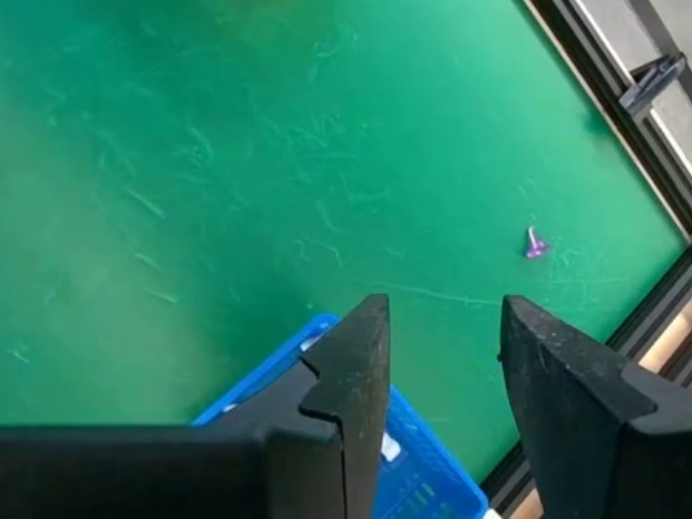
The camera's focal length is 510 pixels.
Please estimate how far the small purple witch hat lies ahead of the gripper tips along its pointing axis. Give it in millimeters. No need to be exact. about 253 mm
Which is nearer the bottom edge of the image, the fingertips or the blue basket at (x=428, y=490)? the blue basket at (x=428, y=490)
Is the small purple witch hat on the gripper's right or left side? right
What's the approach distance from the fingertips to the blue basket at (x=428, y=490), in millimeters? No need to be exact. about 149 mm
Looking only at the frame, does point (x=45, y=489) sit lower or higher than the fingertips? lower
